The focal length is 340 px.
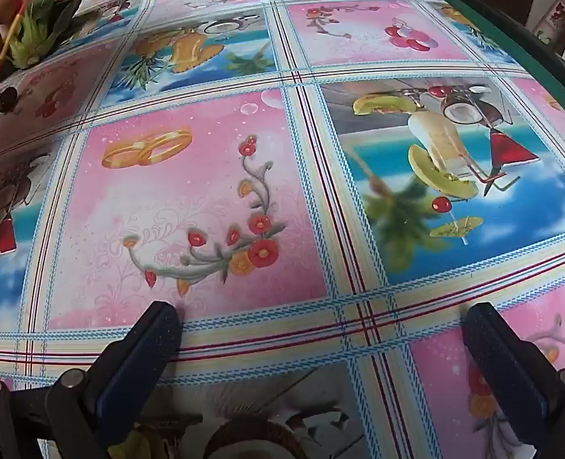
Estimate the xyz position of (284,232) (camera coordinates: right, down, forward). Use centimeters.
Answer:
(0.1, 0.1, 13.5)

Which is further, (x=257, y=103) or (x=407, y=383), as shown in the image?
(x=257, y=103)

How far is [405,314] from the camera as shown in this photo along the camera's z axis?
11.1 centimetres

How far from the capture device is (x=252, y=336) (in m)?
0.11

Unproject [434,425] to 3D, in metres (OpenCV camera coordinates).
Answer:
(0.046, 0.065, 0.089)

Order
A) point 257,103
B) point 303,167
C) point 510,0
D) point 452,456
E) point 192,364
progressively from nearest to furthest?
point 452,456 < point 192,364 < point 303,167 < point 257,103 < point 510,0

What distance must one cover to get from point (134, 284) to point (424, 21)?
29.5 centimetres

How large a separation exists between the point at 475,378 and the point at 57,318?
165 mm

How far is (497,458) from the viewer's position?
0.08 metres

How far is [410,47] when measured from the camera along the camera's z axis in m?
0.21

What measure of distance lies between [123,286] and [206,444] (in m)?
0.07

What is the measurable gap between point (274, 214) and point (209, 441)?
91mm

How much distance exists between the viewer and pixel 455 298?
11.2 centimetres

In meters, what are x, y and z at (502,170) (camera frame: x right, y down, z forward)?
(0.109, -0.028, 0.141)

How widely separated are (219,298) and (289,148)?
0.08 m

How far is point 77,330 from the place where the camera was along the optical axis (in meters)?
0.12

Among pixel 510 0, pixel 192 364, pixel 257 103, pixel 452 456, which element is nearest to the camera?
pixel 452 456

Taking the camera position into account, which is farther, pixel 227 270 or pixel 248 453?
pixel 227 270

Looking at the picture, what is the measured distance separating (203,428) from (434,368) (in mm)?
79

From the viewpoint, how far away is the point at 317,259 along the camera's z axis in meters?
0.13

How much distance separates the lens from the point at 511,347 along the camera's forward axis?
0.241 feet

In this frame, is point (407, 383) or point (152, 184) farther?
point (152, 184)

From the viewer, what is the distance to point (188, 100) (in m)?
0.19
